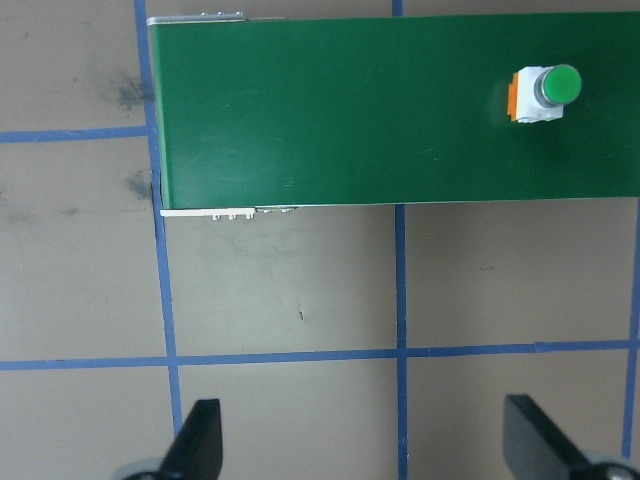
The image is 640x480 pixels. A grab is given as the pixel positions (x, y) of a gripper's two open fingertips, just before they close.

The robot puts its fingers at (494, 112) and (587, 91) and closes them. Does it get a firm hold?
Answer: Yes

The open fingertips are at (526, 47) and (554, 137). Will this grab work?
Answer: Yes

